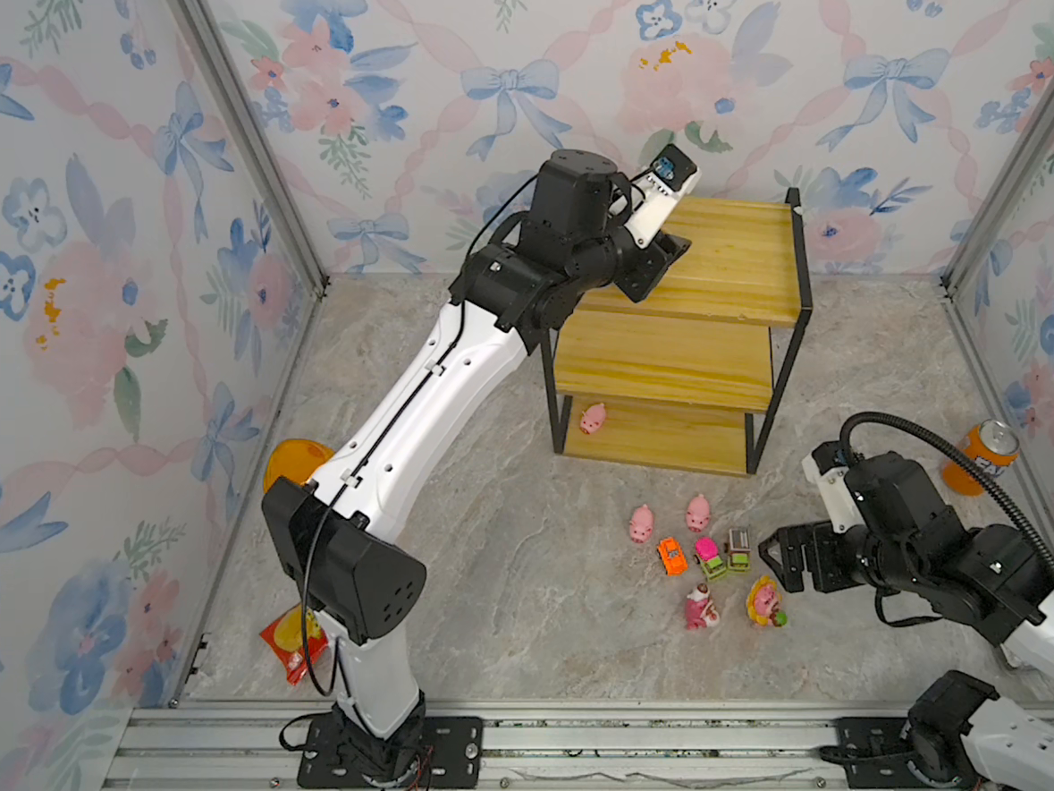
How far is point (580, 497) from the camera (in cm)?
95.8
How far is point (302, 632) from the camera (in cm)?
42.8
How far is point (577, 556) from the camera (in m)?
0.907
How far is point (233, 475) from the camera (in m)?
1.001
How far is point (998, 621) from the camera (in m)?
0.515
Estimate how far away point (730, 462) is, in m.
0.979
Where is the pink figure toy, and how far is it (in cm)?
(701, 613), 81.7 cm
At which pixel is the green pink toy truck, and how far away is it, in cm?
(705, 549), 87.8 cm
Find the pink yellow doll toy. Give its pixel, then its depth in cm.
(764, 602), 81.7 cm
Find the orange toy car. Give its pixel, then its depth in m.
(673, 561), 0.877 m
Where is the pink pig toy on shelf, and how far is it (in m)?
(590, 421), 0.997 m
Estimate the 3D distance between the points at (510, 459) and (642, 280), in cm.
45.0
